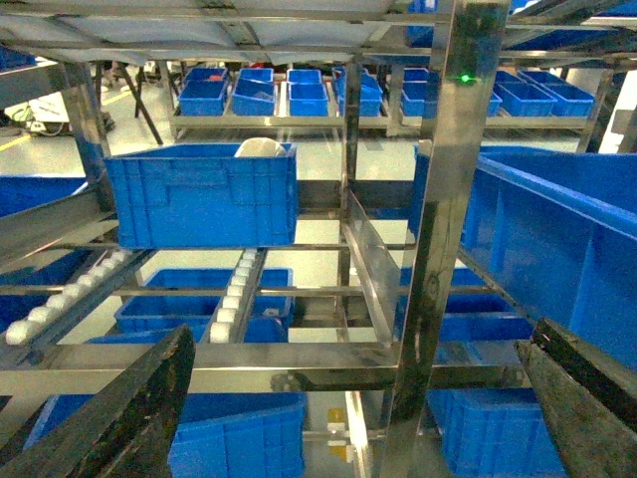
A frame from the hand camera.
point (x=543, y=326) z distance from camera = 0.096m
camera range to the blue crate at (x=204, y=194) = 0.696m
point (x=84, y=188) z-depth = 0.983m
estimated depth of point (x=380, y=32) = 0.604m
